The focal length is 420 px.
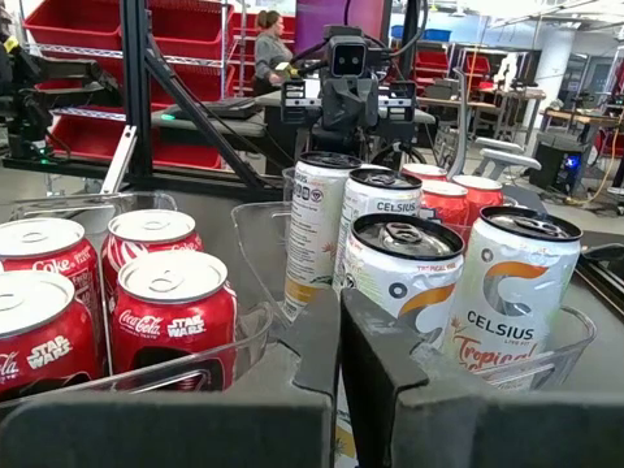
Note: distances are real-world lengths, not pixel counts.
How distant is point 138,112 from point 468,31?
4.38 metres

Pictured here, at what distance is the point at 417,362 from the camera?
0.07 m

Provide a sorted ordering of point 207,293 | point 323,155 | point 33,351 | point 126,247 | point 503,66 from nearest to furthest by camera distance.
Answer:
point 33,351 < point 207,293 < point 126,247 < point 323,155 < point 503,66

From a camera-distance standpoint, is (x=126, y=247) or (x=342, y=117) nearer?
(x=126, y=247)

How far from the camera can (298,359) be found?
6.8cm

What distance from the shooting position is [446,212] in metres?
0.43

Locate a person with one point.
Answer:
[269, 47]

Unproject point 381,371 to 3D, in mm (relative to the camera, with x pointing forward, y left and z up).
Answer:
(68, -11, -22)

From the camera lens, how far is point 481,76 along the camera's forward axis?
4.21m

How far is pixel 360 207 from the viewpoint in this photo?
259mm

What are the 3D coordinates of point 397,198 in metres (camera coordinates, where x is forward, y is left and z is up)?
(0.253, -0.050, 0.021)

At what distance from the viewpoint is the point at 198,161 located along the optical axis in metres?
0.97

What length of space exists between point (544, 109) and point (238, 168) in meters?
4.31

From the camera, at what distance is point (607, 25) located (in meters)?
4.01

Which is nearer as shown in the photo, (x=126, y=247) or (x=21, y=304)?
(x=21, y=304)

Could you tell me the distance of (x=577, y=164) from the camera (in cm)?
399.1

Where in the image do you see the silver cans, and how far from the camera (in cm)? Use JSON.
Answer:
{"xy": [395, 265], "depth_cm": 19.5}

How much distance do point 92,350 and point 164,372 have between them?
4.2cm

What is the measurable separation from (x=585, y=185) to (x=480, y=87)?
4.542 feet
